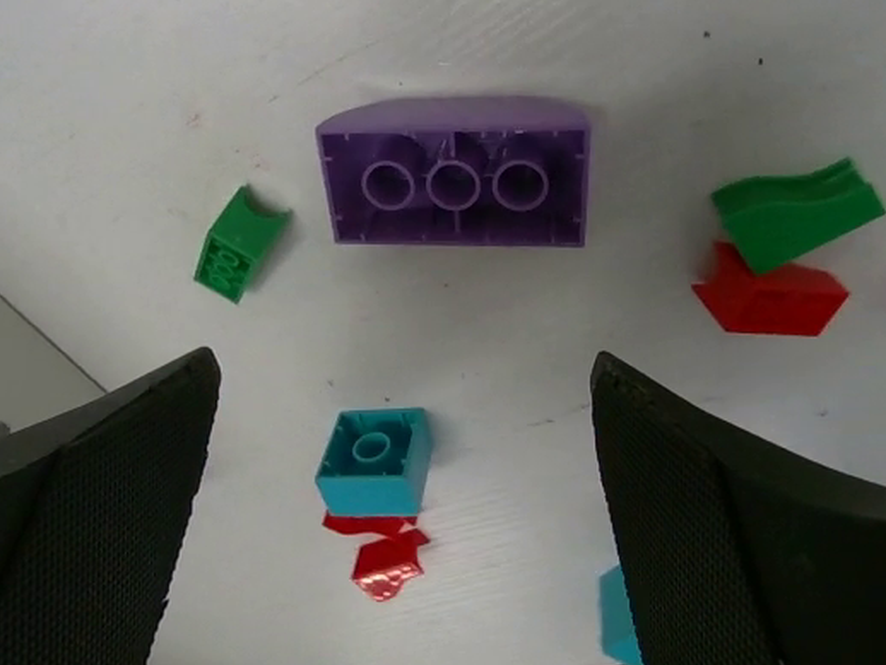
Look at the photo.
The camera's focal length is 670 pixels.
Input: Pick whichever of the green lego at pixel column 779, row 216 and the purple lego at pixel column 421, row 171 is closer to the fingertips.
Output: The purple lego
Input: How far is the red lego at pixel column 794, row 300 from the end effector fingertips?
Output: 104mm
